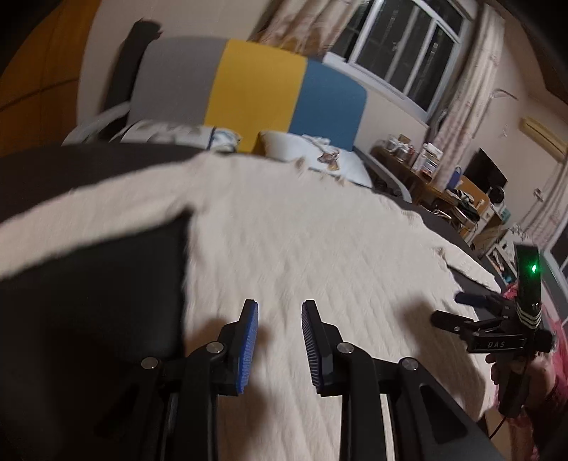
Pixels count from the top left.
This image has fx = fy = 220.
The camera is separated from the point at [271, 392] by 12.2 cm.
Along the camera's viewing axis, the point at [206, 324] is 14.8 cm out.
In the real scene, the point at [420, 270] and the point at [421, 237] are separated by 14.0 cm, point to point.
